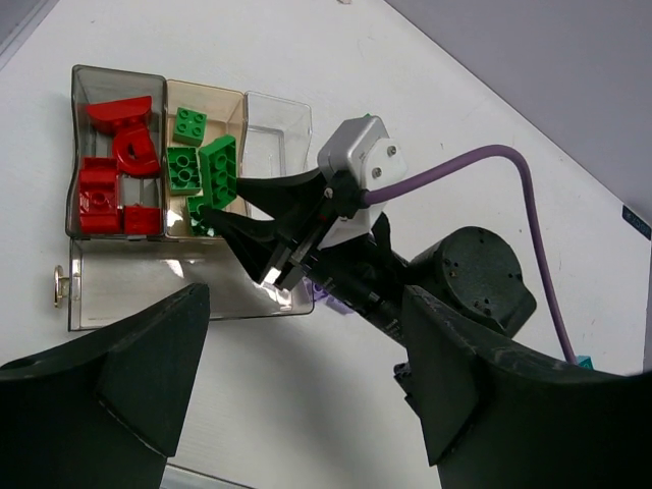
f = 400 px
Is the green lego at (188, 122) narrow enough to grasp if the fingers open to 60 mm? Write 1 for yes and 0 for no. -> 1
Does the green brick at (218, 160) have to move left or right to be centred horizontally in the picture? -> right
